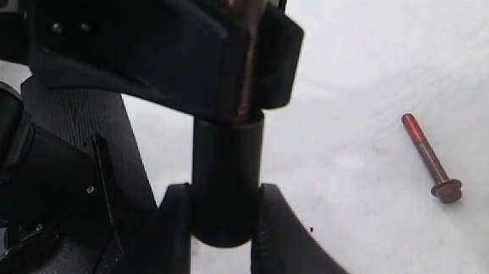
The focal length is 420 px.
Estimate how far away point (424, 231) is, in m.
0.291
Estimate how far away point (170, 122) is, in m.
0.464
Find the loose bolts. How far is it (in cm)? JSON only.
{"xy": [431, 161], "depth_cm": 30.5}
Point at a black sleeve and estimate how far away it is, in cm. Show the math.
Pixel: (227, 170)
Endpoints: (193, 178), (259, 181)
Apparent span = √((259 − 193)² + (181 − 178)²) = 66 px
Actual span ≈ 1.7 cm
Depth = focal length × actual span ÷ apparent span = 420 × 1.7 ÷ 66 = 10.8 cm
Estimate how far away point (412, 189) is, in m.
0.309
